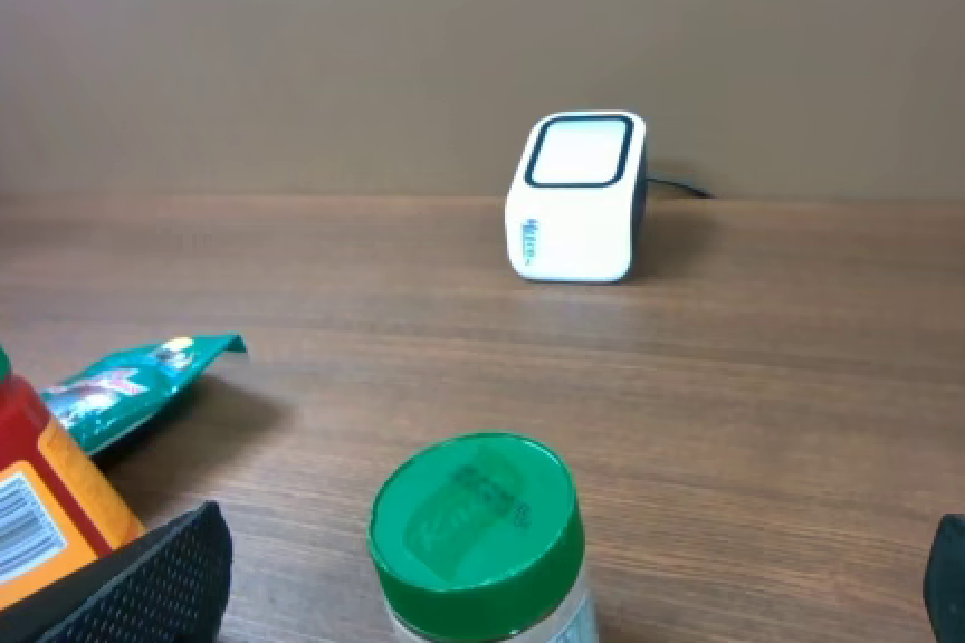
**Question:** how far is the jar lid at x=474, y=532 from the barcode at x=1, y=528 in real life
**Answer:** Roughly 17.5cm in a straight line.

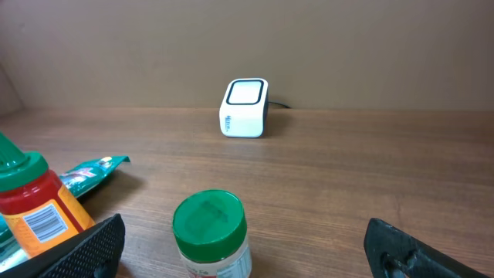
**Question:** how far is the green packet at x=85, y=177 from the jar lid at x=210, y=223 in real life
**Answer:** Roughly 26.1cm in a straight line.

